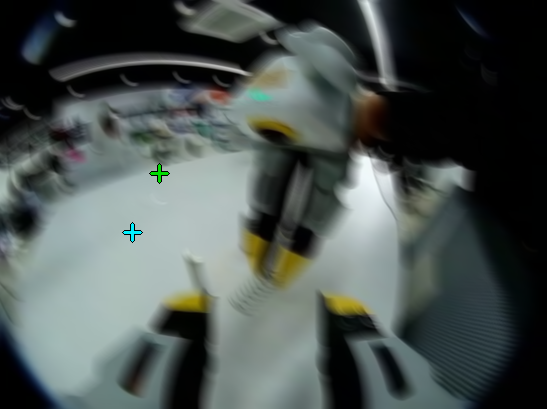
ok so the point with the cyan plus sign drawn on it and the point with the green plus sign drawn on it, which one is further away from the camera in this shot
The point with the green plus sign drawn on it

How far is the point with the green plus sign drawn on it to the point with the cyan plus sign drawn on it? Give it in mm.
~552 mm

